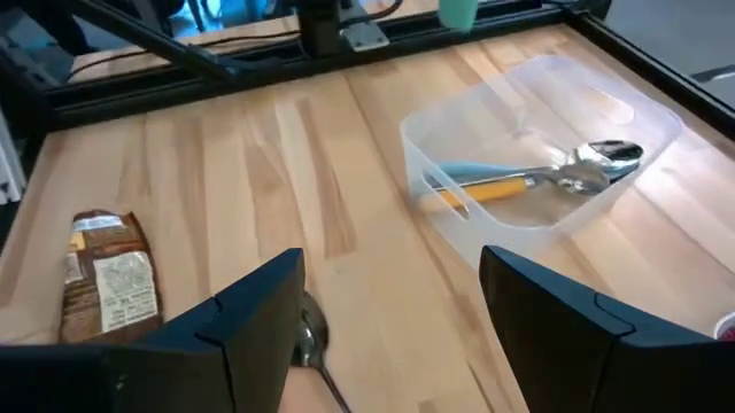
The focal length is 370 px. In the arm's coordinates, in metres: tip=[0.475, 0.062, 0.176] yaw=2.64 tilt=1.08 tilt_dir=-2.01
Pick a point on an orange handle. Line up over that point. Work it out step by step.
Orange handle: at (498, 189)
Where the gripper would land: (412, 411)
Gap right in the picture ≈ 0.094 m
Gap up in the picture ≈ 0.179 m
Picture right, in the arm's axes = (cos(yaw), sin(yaw)) = (cos(2.64), sin(2.64)) = (-0.877, 0.481)
Picture up, in the arm's axes = (-sin(yaw), cos(yaw)) = (-0.481, -0.877)
Move = gap right × picture right + gap up × picture up = 0.094 × (-0.877, 0.481) + 0.179 × (-0.481, -0.877) = (-0.169, -0.112) m
New position = tip + move = (0.475, 0.062) + (-0.169, -0.112) = (0.306, -0.050) m
Distance to move = √((-0.169)² + (-0.112)²) = 0.203 m
Lined up already (within 0.02 m)? 0.203 ≥ 0.02, so no
